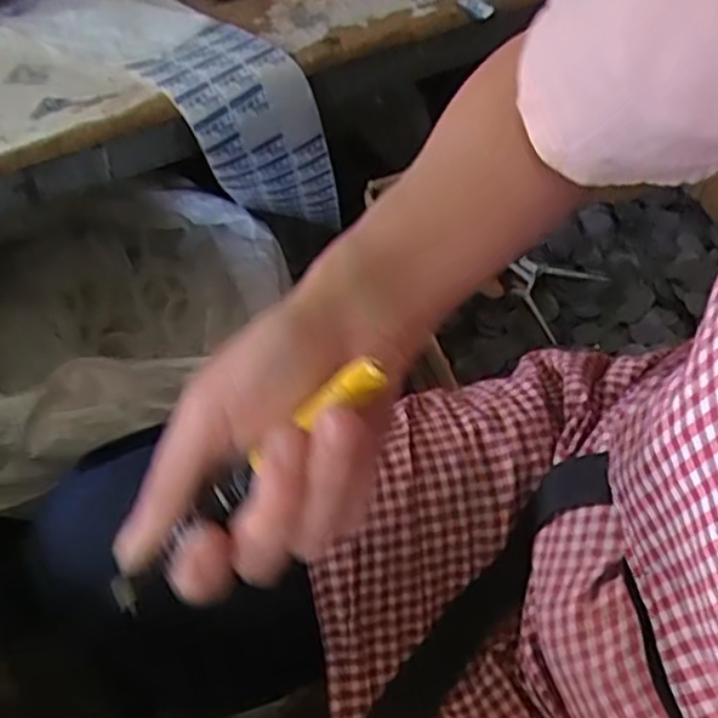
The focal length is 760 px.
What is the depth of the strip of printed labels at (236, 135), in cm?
71.3
